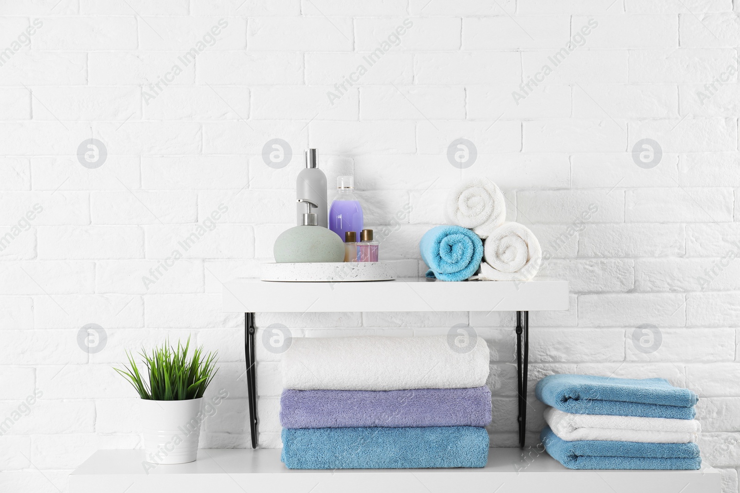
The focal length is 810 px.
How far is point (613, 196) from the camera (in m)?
1.585
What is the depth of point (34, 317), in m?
1.564
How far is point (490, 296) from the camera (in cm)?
138.1
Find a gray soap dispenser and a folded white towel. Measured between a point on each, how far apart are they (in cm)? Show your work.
Gray soap dispenser: at (312, 188), depth ≈ 150.3 cm
Folded white towel: at (384, 363), depth ≈ 143.1 cm
Gap in the image plane ≈ 34.3 cm
Depth gap = 150.3 − 143.1 = 7.2 cm
Straight-line distance = √(gap in the image plane² + depth gap²) = √(34.3² + 7.2²) = 35.0 cm
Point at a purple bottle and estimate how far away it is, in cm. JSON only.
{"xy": [346, 209], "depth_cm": 151.1}
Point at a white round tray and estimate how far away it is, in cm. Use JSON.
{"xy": [328, 272], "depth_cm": 138.9}
